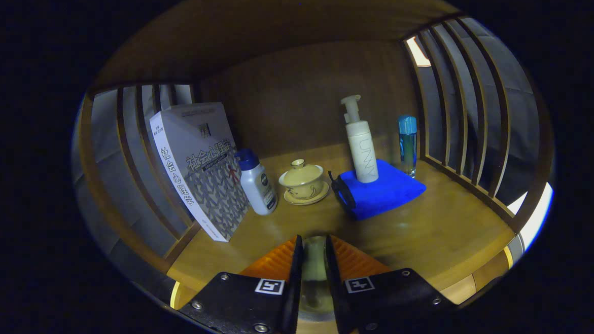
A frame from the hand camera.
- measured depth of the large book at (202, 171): 22.4cm
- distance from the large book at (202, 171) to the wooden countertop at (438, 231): 35.0cm
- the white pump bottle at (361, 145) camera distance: 27.2cm
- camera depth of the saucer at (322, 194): 29.1cm
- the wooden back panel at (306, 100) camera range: 33.0cm
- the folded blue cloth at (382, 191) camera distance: 24.2cm
